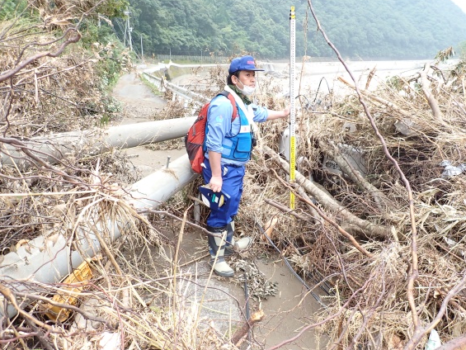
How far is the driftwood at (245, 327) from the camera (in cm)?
223.0
